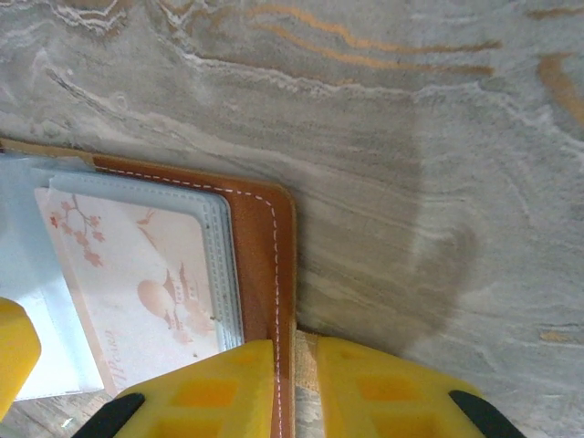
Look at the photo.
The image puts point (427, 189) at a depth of 7 cm.
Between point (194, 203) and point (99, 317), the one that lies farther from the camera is point (99, 317).
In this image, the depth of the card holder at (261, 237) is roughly 8 cm.
